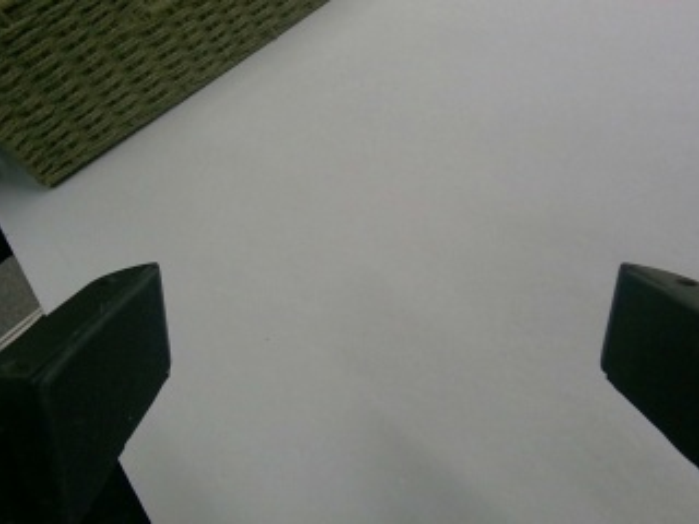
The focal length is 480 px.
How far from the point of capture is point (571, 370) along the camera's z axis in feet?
0.648

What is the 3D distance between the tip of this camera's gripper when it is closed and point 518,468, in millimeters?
115

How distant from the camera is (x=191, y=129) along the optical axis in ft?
1.249

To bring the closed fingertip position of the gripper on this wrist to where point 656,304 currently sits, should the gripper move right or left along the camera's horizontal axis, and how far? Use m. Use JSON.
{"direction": "right", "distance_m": 0.044}

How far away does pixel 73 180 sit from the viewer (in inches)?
14.94

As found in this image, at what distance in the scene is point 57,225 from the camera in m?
0.347

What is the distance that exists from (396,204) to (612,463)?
164 millimetres

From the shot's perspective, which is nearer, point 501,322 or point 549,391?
point 549,391

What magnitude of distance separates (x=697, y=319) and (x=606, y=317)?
0.487 ft

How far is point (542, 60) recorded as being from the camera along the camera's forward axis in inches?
12.71

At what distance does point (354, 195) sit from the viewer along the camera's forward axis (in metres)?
0.290

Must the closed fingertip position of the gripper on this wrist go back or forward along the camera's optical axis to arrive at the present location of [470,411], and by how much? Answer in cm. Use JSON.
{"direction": "forward", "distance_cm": 8.5}

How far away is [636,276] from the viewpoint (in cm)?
8.2

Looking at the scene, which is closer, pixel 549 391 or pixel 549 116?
pixel 549 391

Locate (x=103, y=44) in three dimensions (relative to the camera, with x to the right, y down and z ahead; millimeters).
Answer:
(-187, -165, 355)

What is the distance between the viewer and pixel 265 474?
20.3cm

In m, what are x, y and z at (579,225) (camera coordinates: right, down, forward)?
(0.114, -0.018, 0.238)

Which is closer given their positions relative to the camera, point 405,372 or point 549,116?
point 405,372

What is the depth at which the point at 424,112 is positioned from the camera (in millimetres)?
320

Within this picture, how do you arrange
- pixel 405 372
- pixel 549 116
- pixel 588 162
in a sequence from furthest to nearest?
pixel 549 116, pixel 588 162, pixel 405 372

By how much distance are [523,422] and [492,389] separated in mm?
17

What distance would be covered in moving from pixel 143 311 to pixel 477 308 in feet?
0.565

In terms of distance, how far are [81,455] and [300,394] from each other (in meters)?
0.162

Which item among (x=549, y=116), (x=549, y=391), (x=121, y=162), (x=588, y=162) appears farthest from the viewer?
(x=121, y=162)

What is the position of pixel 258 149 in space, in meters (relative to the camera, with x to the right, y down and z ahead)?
(-0.066, -0.081, 0.342)

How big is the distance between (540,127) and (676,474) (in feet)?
0.636

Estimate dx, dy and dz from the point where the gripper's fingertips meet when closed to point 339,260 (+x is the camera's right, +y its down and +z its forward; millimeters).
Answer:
(-12, -7, 150)
